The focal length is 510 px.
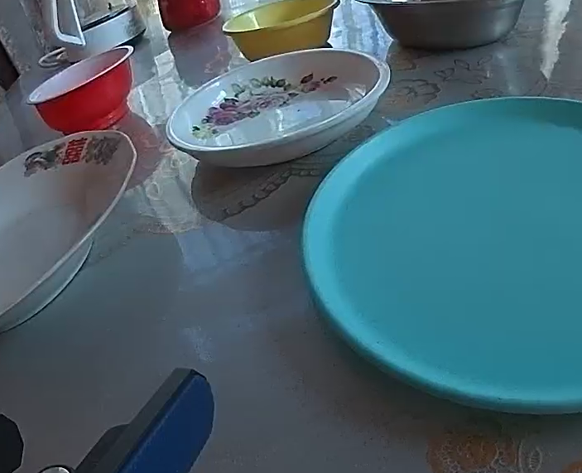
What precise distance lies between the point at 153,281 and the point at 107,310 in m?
0.03

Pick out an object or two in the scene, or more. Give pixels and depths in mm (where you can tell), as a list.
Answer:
- teal plate (530, 252): 191 mm
- small white flowered dish (277, 107): 359 mm
- yellow bowl (281, 24)
- red bowl (87, 90): 401 mm

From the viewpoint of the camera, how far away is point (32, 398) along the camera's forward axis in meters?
0.21

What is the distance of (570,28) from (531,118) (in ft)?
0.67

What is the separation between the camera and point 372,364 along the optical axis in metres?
0.18

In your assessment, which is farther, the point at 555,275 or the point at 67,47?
the point at 67,47

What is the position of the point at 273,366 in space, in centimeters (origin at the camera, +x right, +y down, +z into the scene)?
(-0.8, 4.9, 18.8)

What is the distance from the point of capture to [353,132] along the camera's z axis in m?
0.31

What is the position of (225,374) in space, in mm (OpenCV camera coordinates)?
(-27, 52, 192)

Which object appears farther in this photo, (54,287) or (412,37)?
(412,37)

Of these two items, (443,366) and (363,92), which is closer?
(443,366)

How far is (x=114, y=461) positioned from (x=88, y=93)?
1.269 feet

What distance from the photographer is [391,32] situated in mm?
409

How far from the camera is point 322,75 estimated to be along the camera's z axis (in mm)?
372

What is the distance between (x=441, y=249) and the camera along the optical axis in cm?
20.7

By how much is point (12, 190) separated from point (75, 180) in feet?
0.20

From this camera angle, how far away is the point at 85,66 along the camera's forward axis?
1.579 feet

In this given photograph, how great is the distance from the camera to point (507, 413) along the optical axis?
0.14 metres
